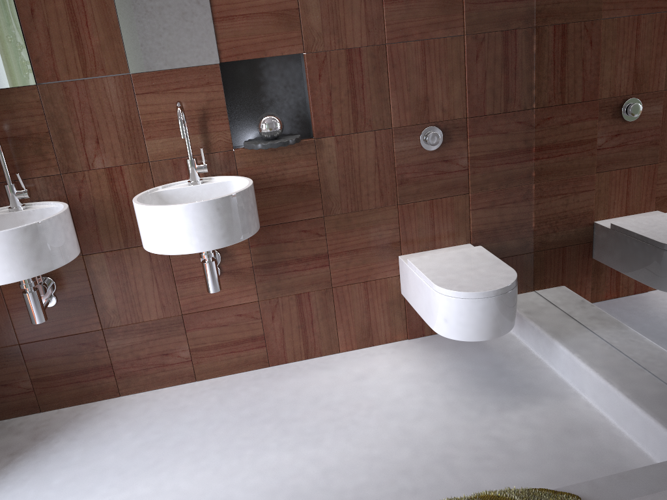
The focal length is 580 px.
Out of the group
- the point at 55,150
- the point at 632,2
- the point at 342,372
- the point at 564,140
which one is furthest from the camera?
the point at 342,372

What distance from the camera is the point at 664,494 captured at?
1009 mm

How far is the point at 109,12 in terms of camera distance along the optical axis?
6.50 feet

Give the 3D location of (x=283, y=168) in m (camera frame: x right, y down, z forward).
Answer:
(-0.20, -0.32, 2.27)

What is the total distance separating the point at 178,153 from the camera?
85.5 inches

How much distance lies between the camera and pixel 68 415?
234 cm

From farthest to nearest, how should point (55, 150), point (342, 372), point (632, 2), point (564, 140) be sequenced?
point (342, 372) → point (564, 140) → point (55, 150) → point (632, 2)

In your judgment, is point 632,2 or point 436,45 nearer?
point 632,2

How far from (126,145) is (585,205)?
67.6 inches

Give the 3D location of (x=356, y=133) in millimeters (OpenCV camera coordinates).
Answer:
(91, -460, 2284)

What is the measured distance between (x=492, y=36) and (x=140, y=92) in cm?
136

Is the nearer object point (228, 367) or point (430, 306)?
point (430, 306)

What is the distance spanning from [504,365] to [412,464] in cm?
69

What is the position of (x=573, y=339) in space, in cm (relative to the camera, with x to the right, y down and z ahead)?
(92, 34, 222)

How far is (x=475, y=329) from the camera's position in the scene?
80.5 inches

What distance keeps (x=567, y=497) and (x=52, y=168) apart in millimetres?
1937

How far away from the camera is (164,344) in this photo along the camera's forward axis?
2.39 meters

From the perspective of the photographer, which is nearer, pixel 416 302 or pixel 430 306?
pixel 430 306

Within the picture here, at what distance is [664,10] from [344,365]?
1.69 meters

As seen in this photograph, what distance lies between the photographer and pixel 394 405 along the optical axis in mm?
2157

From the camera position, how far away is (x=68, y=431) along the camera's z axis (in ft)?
7.31

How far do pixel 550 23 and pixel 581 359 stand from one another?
1259mm

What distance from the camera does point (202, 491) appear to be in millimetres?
1836
